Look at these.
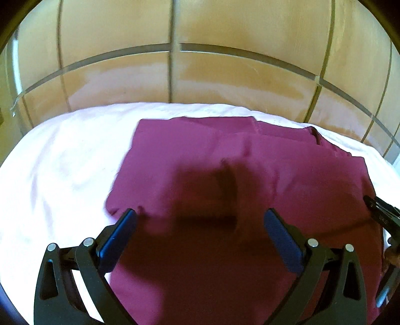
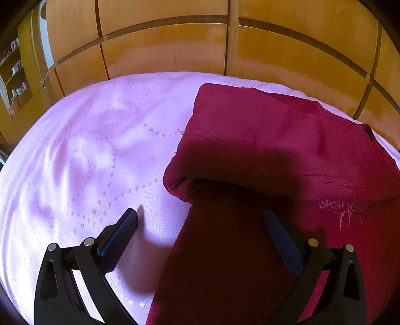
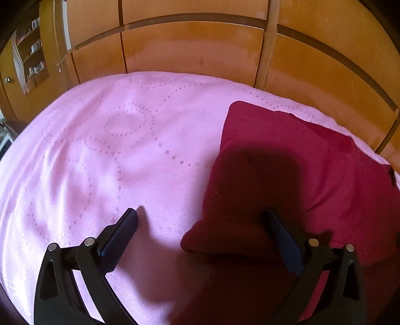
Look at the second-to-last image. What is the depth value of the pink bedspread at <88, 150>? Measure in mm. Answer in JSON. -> {"value_mm": 157}
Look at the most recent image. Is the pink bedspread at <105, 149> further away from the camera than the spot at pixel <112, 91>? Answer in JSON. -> {"value": false}
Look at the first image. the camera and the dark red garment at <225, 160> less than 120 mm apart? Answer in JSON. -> {"value": false}
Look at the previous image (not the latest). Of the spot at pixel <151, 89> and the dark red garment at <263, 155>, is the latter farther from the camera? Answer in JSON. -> {"value": false}
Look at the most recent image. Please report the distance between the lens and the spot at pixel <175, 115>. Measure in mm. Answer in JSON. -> {"value_mm": 191}
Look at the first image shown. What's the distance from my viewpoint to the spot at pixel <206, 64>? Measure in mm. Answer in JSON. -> {"value_mm": 317}
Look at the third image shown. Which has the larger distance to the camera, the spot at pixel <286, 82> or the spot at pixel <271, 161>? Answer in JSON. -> {"value": "spot at pixel <286, 82>"}
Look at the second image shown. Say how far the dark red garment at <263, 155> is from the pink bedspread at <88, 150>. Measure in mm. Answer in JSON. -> {"value_mm": 198}
